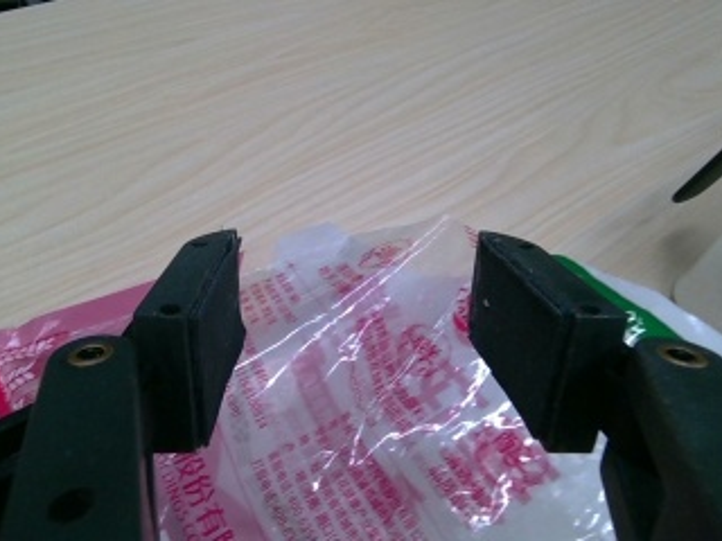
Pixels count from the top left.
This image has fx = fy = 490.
1. Along the camera's viewing axis, how much farther is the spot at [303, 258] than the spot at [619, 330] in centimetres?
11.4
2. Quick one: depth of the spot at [186, 289] in centimetres?
7.9
3. How far into the scene is the spot at [693, 309], counting from the camera in centimetres?
21.3
4. How far is the spot at [666, 55] from where the picture was taken in centimetres?
37.7
5. Estimate how far from the lens the spot at [687, 82] is. Report lengths in centimetres.
35.4
6. what is distance of the spot at [271, 307] to the camera
Report lengths in centimetres.
17.0
